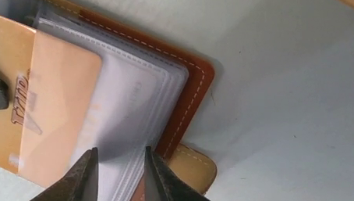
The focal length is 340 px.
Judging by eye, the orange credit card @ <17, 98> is 13.7 centimeters from the camera.
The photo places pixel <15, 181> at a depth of 19.1 centimeters.
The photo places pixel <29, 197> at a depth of 19.5 centimeters.
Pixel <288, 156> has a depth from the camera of 14.6 centimeters.
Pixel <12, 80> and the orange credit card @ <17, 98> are 0.8 centimeters apart.
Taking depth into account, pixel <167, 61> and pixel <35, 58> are 5.2 centimeters apart.
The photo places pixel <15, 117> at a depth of 14.3 centimeters.
